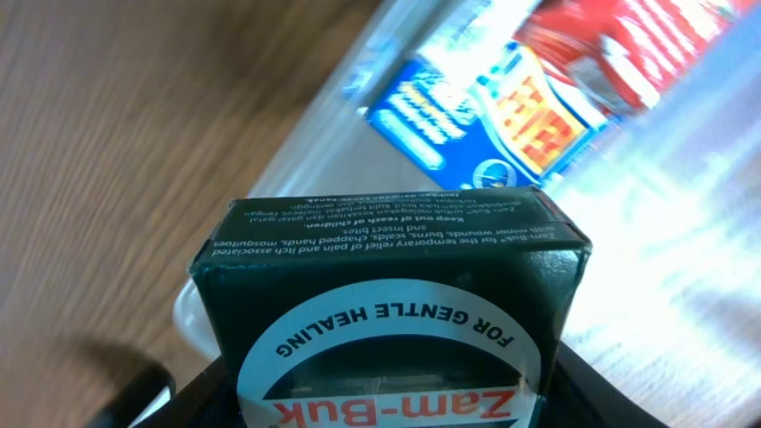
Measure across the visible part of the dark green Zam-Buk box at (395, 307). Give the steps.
True span ≈ 5.8 cm
Edges: (206, 307), (568, 307)
Apparent span = 568 − 206 = 362 px
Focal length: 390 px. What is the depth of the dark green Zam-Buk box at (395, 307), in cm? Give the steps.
Distance from the camera = focal length × true span / apparent span = 390 × 5.8 / 362 = 6.2 cm
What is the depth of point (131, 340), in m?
0.315
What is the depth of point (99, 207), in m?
0.284
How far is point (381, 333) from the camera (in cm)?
6.2
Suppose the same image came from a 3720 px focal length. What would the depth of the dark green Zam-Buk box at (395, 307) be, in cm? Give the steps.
Distance from the camera = focal length × true span / apparent span = 3720 × 5.8 / 362 = 59.6 cm
